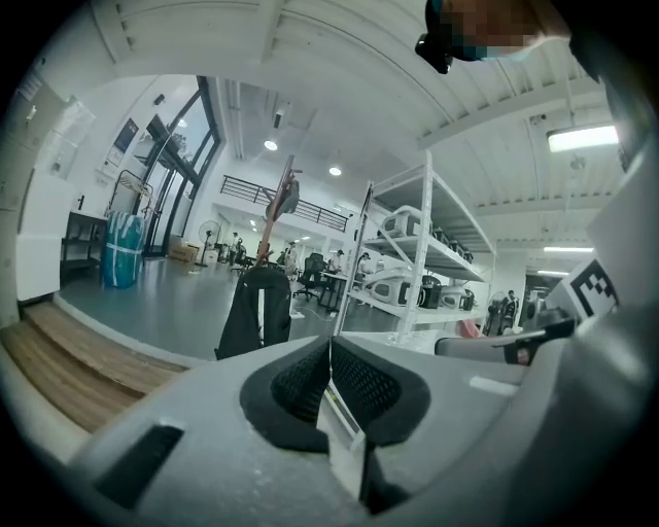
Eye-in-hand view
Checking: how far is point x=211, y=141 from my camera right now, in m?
Roughly 3.715 meters.
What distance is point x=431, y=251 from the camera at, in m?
The camera is 0.859 meters from point x=431, y=251.
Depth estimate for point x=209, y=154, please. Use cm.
It's about 394.1 centimeters away.
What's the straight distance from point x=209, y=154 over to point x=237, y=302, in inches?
About 249.1 inches.
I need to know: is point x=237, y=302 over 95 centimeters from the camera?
no
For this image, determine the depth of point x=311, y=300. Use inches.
That's 142.8 inches.
